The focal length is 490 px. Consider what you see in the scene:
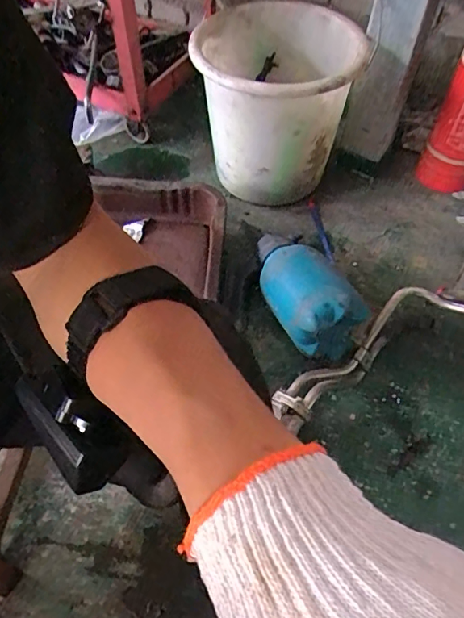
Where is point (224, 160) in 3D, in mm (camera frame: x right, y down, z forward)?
(-15, -308, 1013)

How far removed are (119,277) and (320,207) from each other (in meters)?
0.918

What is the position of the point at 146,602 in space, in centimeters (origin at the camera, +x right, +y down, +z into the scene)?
(-11.3, 38.7, 63.5)

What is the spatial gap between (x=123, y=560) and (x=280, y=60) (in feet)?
3.060

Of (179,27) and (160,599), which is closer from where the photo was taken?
(160,599)

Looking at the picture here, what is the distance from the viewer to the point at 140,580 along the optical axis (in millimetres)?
652

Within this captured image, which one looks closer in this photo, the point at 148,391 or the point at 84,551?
the point at 148,391

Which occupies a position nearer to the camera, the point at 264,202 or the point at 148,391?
the point at 148,391

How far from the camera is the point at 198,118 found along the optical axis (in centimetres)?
119.2

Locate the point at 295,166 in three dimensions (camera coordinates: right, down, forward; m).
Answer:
(0.125, -0.279, 0.956)

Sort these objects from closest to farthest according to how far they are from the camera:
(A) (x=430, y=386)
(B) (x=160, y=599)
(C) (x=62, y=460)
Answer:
(C) (x=62, y=460), (B) (x=160, y=599), (A) (x=430, y=386)

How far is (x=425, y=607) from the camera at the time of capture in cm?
12.5

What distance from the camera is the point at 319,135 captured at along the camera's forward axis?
0.893m

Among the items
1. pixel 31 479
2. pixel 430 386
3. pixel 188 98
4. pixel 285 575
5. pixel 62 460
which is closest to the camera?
pixel 285 575

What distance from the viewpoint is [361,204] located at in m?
1.098

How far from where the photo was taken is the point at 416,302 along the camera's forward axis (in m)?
0.862

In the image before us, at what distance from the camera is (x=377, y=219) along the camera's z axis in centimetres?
107.2

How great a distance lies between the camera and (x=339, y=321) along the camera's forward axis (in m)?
0.761

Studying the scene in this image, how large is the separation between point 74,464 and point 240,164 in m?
0.831

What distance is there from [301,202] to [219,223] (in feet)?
0.674

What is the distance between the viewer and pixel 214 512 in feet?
0.488

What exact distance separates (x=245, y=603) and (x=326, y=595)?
23 mm

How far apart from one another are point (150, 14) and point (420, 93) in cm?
69.6
